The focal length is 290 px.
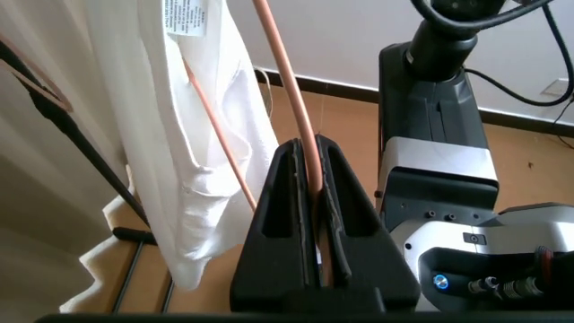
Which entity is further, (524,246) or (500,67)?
(500,67)

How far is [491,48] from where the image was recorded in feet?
4.536

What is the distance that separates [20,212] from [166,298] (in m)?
0.536

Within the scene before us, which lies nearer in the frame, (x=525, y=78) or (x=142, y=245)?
(x=142, y=245)

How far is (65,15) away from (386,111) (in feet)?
2.748

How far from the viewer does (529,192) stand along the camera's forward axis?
1.529m

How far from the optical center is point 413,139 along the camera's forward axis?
0.421 metres

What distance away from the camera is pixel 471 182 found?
394 mm

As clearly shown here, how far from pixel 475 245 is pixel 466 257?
0.81 inches

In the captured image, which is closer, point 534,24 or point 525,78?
point 534,24

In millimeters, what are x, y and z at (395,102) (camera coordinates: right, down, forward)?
(173, -92, 462)

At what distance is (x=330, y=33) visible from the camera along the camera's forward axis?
4.561ft

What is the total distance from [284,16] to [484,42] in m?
0.934

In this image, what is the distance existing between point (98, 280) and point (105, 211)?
0.862 feet

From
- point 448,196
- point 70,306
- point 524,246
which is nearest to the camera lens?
point 524,246

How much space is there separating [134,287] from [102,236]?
0.227 meters

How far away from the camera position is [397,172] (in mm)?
397

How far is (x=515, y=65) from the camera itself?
4.715 ft

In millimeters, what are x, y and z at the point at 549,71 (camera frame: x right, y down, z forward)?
(1300, -440, 1442)

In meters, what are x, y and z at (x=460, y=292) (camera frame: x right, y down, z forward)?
(0.203, 0.152, 0.338)

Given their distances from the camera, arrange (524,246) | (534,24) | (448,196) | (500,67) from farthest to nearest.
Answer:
(500,67)
(534,24)
(448,196)
(524,246)

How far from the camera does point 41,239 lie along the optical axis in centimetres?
86.8

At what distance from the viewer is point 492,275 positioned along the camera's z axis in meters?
0.339
